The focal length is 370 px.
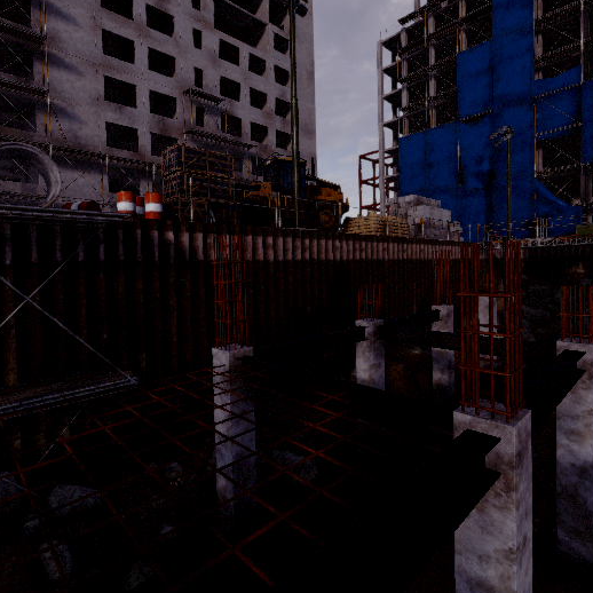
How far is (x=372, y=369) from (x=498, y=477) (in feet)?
23.3

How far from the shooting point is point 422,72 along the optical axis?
48008 millimetres

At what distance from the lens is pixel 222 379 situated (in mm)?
7529

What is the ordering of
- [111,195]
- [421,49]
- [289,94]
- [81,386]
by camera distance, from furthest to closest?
[421,49]
[289,94]
[111,195]
[81,386]

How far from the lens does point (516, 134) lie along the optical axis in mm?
40292

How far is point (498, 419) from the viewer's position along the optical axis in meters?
3.94

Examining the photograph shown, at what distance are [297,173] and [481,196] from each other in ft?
118

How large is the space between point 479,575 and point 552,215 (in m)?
44.0

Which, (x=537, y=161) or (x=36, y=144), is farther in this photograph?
(x=537, y=161)

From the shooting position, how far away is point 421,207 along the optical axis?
2377cm

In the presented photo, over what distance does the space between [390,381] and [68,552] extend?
474 inches

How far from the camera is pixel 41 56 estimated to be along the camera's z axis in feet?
90.1

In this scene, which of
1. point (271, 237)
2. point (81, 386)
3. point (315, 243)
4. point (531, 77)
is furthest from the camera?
point (531, 77)

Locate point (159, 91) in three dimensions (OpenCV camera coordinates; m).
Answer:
(-13.25, -19.96, 34.15)

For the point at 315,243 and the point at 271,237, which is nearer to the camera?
the point at 271,237

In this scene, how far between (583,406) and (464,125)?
45491 mm

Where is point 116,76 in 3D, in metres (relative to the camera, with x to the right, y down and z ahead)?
(-16.12, -19.76, 31.36)

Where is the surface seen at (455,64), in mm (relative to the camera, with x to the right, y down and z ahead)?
(21887, -32197, 49690)

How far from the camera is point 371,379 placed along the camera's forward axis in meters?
11.0

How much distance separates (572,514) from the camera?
306 inches

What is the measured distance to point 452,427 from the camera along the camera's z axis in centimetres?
451

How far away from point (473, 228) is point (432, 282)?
25.7 meters

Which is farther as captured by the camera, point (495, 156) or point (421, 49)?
point (421, 49)
